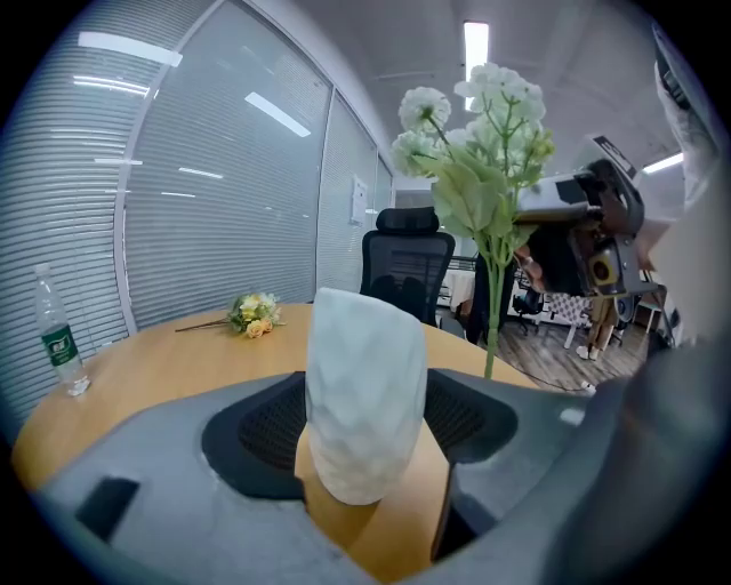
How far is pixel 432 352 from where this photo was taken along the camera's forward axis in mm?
373

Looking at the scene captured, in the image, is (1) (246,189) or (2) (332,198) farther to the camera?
(2) (332,198)

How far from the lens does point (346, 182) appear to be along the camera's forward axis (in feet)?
4.61

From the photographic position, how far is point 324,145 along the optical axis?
1.03 meters

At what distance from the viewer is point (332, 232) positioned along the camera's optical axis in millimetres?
1358

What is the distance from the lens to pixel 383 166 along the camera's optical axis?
2216 mm

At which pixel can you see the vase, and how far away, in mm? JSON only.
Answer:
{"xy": [362, 394], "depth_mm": 65}

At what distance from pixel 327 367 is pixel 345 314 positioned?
0.02m

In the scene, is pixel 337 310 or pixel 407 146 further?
pixel 407 146

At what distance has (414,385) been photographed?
7.2 cm

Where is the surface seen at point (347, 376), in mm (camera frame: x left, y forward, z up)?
(7, 66, -36)

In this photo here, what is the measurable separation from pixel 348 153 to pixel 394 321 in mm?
1812

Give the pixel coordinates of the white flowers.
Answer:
[475,130]

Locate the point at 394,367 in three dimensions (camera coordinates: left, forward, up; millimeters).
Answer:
(-12, 68, -32)

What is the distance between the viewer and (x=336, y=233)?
140.8 cm

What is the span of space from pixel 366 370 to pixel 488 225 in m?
0.12

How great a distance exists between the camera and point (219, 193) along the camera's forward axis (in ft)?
1.73

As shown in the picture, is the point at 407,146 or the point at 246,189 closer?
the point at 407,146

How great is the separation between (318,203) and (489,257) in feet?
4.11
